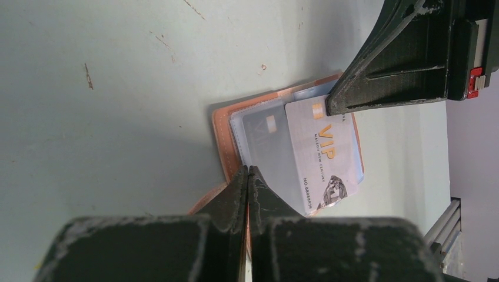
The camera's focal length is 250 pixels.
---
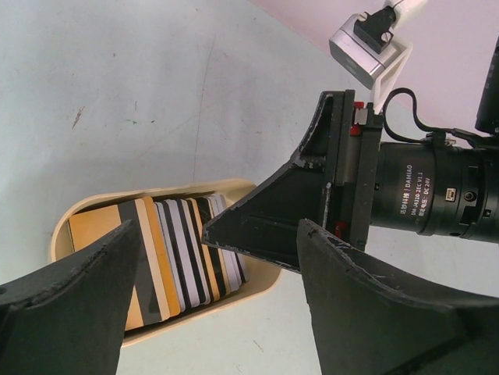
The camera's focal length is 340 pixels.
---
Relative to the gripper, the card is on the left.
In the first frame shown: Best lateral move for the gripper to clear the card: left.
